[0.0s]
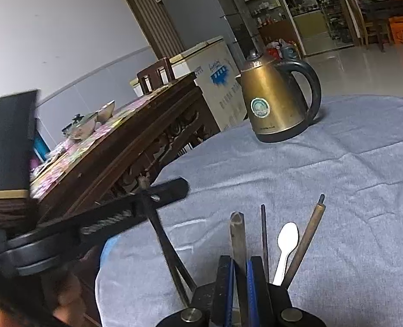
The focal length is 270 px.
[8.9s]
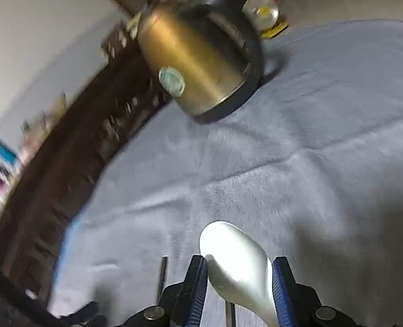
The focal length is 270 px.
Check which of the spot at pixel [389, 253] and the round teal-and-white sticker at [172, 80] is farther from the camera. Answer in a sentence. The round teal-and-white sticker at [172, 80] lies farther out.
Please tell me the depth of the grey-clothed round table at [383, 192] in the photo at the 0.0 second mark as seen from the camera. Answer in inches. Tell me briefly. Estimated at 13.9 inches.
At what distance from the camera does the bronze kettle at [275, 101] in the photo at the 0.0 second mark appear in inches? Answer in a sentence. I'd say 24.3 inches.
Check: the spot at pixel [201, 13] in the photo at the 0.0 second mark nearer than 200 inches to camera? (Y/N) Y
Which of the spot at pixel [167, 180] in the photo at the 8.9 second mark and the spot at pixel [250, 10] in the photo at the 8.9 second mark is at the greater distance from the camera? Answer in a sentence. It's the spot at pixel [250, 10] in the photo at the 8.9 second mark.
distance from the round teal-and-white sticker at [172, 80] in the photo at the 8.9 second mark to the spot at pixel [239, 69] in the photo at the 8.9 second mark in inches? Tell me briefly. Looks like 4.3 inches.
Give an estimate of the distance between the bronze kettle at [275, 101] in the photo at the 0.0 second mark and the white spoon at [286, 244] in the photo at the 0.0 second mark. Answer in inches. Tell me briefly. approx 14.8 inches
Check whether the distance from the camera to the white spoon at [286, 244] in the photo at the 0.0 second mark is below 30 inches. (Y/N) Y
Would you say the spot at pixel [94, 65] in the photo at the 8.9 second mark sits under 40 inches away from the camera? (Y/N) N
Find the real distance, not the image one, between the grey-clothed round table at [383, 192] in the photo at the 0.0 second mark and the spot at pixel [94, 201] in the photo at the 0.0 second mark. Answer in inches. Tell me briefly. Around 25.9 inches, point to point.
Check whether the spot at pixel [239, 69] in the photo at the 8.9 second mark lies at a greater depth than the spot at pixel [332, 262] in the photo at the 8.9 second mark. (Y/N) Y
